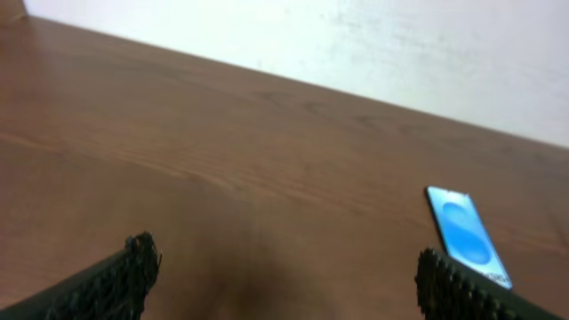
[INFO] the spot at (407, 81) depth value: 62.0 cm
[INFO] sensor-to-spot at (554, 163) distance: 62.8 cm
[INFO] the spot at (86, 153) camera range: 35.5 cm
[INFO] deeper of the spot at (472, 36) and the spot at (191, 214): the spot at (472, 36)
[INFO] d(the spot at (500, 281), the spot at (472, 36)): 44.9 cm
